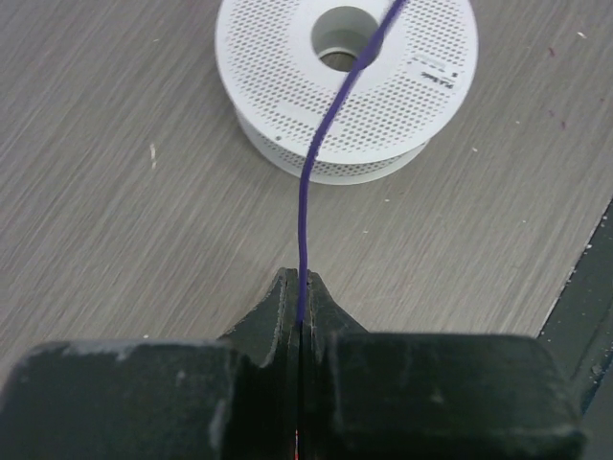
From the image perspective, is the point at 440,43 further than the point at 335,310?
Yes

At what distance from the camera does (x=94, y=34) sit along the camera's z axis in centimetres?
35.2

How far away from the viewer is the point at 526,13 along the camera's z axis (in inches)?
14.15

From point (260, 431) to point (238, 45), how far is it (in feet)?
0.944

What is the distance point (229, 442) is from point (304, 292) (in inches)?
3.21

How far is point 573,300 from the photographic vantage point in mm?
326

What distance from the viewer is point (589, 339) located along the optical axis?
1.056 feet

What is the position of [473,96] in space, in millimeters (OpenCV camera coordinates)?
(155, -127, 349)

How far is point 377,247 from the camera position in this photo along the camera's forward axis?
33.1cm

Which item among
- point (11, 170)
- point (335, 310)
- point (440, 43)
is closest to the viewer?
point (335, 310)

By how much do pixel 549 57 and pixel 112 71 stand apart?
1.355 feet

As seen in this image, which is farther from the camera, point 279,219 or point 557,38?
point 557,38

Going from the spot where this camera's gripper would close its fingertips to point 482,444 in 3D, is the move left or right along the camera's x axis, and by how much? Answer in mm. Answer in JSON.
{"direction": "right", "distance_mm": 17}

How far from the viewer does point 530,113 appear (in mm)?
347

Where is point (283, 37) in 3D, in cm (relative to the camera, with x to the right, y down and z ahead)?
(-1.8, -14.7, 28.3)

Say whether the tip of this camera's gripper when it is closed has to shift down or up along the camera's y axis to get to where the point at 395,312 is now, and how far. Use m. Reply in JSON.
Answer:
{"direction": "down", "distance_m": 0.052}

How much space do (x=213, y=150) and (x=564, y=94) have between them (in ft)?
1.090

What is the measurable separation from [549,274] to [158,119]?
378 mm

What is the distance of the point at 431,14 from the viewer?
286 mm

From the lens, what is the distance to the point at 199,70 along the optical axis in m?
0.349

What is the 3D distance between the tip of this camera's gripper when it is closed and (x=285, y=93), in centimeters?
17.6

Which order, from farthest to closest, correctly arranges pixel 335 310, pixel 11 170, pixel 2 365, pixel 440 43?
pixel 11 170 → pixel 2 365 → pixel 440 43 → pixel 335 310

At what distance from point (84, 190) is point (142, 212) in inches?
2.23

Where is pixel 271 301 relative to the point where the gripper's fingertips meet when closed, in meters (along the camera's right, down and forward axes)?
(-0.007, 0.001, -0.043)

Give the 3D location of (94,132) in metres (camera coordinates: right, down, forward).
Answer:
(-0.195, -0.091, 0.341)

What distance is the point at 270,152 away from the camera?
33.8 centimetres

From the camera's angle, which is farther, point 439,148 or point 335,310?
point 439,148
